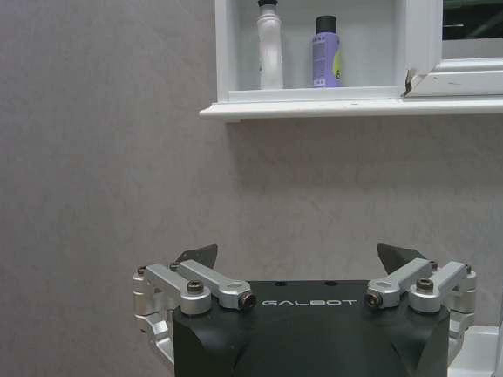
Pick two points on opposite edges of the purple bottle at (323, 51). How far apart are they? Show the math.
Real size ≈ 4.2 cm
Edge pixels: (312, 51), (338, 51)
Size in pixels = 338 − 312 = 26 px
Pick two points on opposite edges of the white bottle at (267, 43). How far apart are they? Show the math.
Real size ≈ 3.5 cm
Edge pixels: (259, 43), (280, 43)
Size in pixels = 280 − 259 = 21 px
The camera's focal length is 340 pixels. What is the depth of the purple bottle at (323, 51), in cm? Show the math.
Distance = focal length × real size / size in pixels = 340 × 4.2 / 26 = 54.9 cm
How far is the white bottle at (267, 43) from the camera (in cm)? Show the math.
Distance = focal length × real size / size in pixels = 340 × 3.5 / 21 = 56.7 cm
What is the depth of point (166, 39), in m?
0.640
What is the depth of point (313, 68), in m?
0.565
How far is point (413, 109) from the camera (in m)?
0.476
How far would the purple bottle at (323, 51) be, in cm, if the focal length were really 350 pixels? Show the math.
Distance = focal length × real size / size in pixels = 350 × 4.2 / 26 = 56.5 cm
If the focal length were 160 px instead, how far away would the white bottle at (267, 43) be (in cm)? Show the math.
Distance = focal length × real size / size in pixels = 160 × 3.5 / 21 = 26.7 cm
